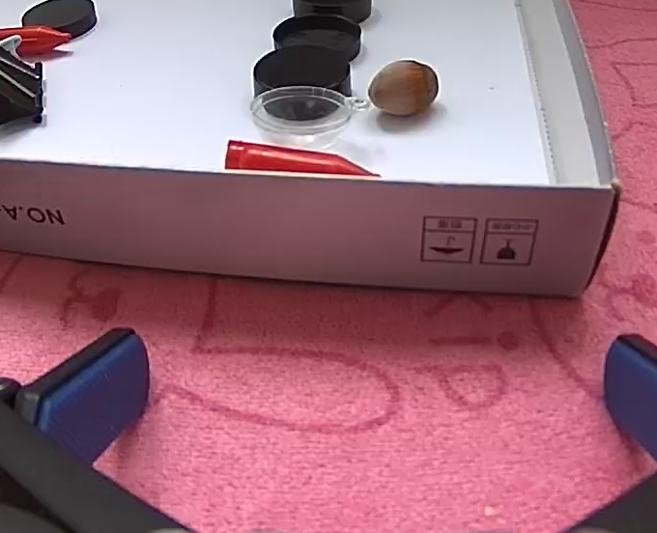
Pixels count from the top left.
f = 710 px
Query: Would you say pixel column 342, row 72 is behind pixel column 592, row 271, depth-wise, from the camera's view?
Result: Yes
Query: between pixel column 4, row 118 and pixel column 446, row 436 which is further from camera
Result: Pixel column 4, row 118
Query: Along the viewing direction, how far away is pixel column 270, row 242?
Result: 173 mm
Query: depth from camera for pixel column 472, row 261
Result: 169 mm
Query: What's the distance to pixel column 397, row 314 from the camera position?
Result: 177 mm
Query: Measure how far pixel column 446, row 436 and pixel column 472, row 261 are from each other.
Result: 43 mm
